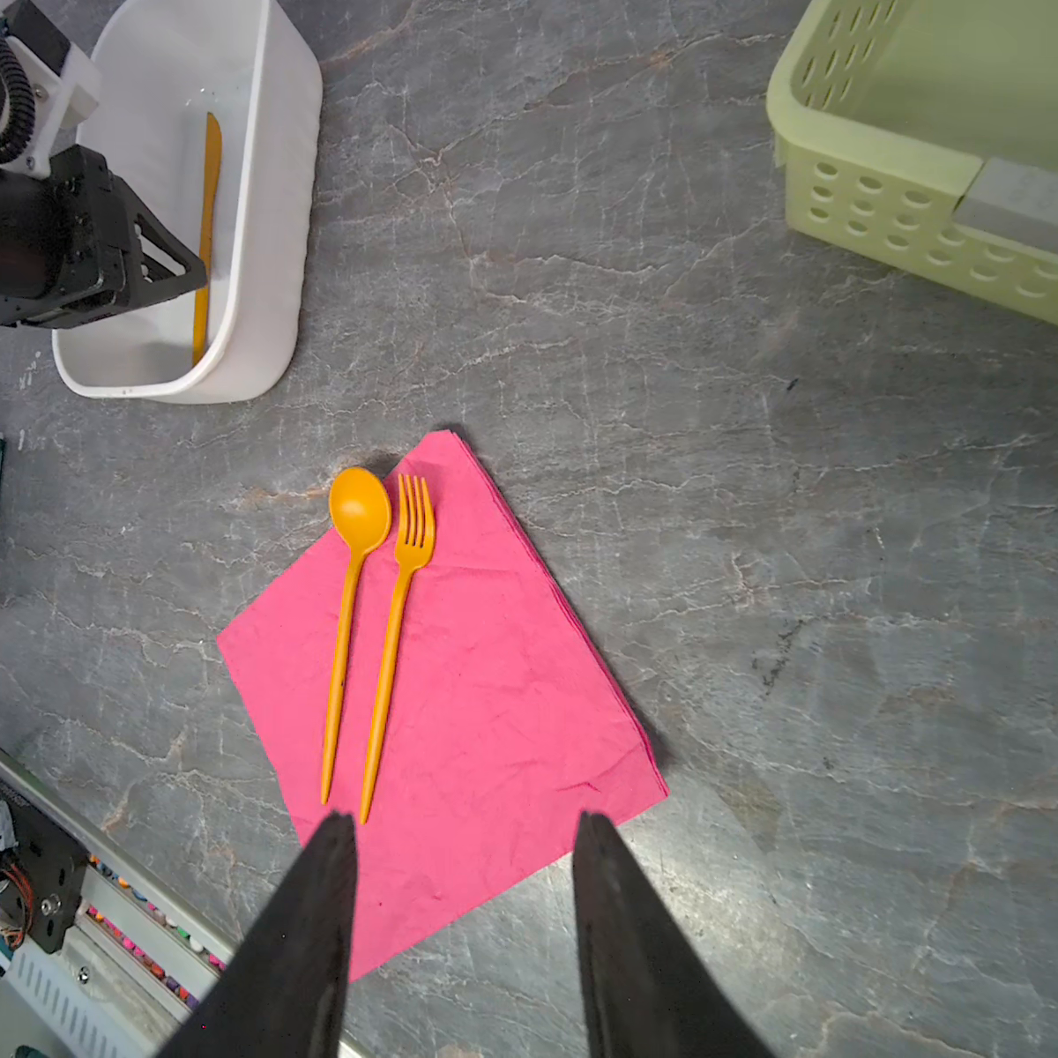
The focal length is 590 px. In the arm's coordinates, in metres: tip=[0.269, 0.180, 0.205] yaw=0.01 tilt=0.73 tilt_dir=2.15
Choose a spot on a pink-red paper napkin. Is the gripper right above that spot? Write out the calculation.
Pink-red paper napkin: pixel (515, 743)
Spot straight below the gripper: (646, 681)
Error right in the picture ≈ -0.062 m
Error up in the picture ≈ -0.030 m
Picture right, in the arm's axes = (cos(yaw), sin(yaw)) = (cos(0.01), sin(0.01)) = (1.000, 0.010)
Picture up, in the arm's axes = (-sin(yaw), cos(yaw)) = (-0.010, 1.000)
Move = error right × picture right + error up × picture up = -0.062 × (1.000, 0.010) + (-0.030) × (-0.010, 1.000) = (-0.062, -0.031) m
Target = tip + move = (0.269, 0.180) + (-0.062, -0.031) = (0.207, 0.149) m
Distance to move = √((-0.062)² + (-0.031)²) = 0.069 m
Lined up (within 0.02 m)? 0.069 ≥ 0.02, so no
